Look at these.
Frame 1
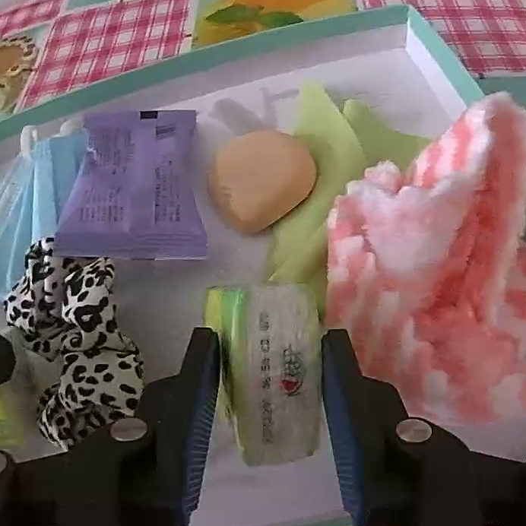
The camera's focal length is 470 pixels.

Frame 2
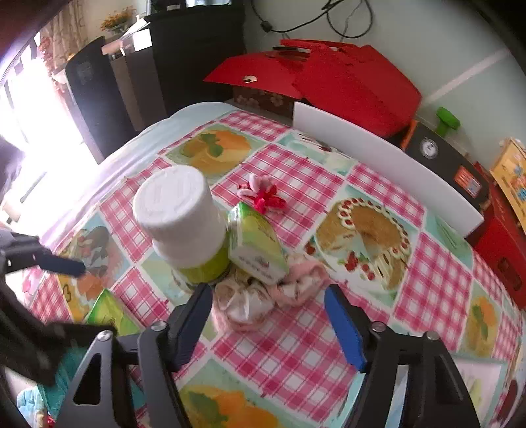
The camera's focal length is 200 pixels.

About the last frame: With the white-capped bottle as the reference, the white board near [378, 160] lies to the right in the picture.
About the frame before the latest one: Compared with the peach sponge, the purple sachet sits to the left in the photo.
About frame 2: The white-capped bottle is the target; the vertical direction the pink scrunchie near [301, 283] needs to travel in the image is up.
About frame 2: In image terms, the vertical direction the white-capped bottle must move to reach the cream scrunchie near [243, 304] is down.
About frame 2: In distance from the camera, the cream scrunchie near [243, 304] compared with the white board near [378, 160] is closer.
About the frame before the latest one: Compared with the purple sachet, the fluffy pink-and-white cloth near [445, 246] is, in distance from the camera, closer.
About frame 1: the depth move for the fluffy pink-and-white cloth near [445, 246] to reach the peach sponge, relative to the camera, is farther
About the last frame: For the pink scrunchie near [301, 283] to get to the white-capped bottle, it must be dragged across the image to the left.
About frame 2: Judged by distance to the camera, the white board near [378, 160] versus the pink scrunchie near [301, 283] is farther.
